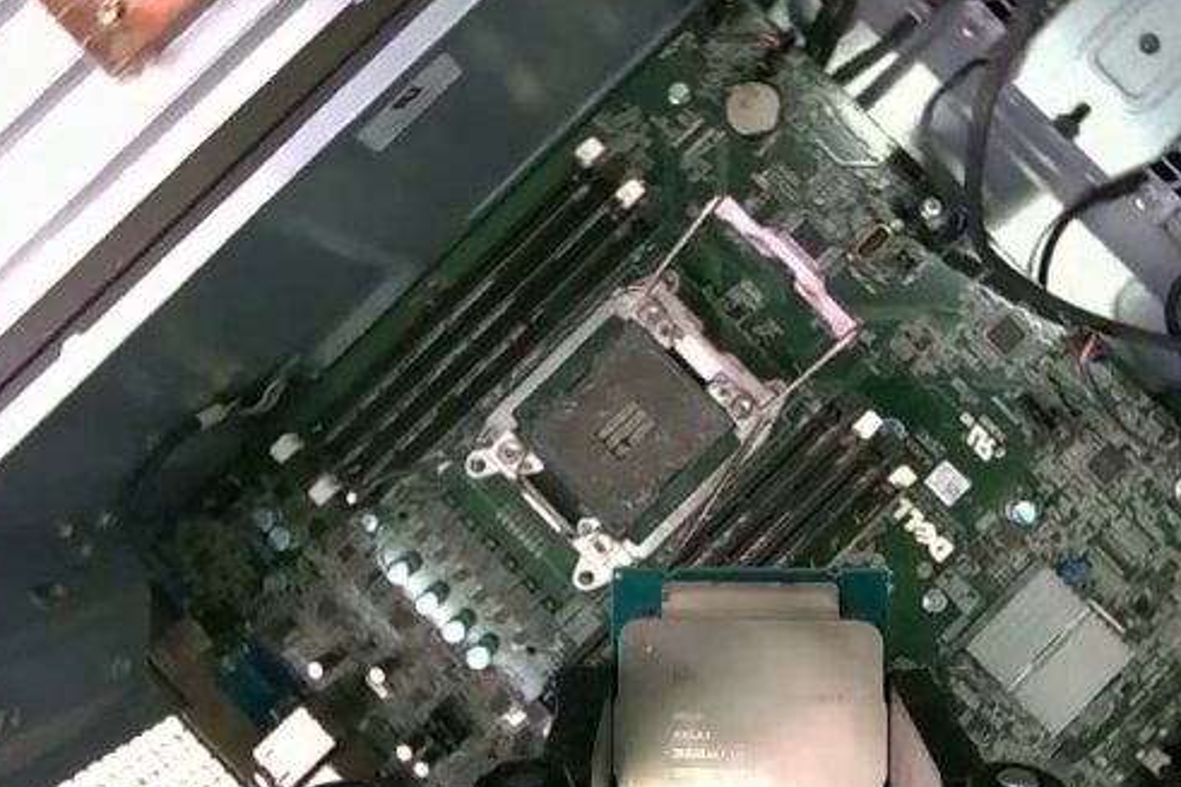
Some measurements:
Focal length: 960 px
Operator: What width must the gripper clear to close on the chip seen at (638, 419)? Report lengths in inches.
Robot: about 2.4 in
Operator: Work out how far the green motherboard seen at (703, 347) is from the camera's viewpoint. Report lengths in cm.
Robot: about 33.8 cm
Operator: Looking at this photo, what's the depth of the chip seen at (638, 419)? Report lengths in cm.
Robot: about 34.0 cm
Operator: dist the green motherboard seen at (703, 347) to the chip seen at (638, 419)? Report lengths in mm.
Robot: about 35 mm
